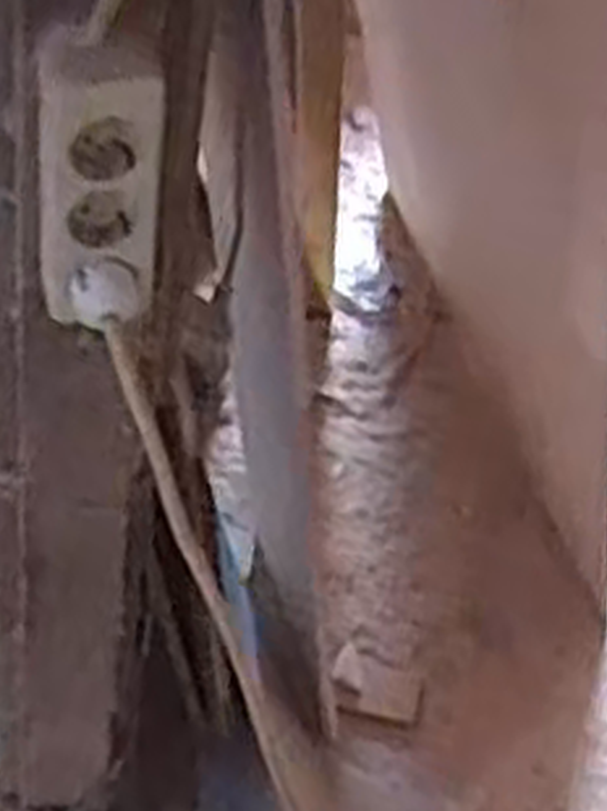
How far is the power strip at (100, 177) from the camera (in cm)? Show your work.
Edges: (80, 28), (80, 325)
Actual size: about 15.9 cm
Apparent size = 325 - 28 = 297 px
Focal length: about 1540 px
Distance from the camera = focal length * actual size / apparent size = 1540 * 15.9 / 297 = 82.4 cm
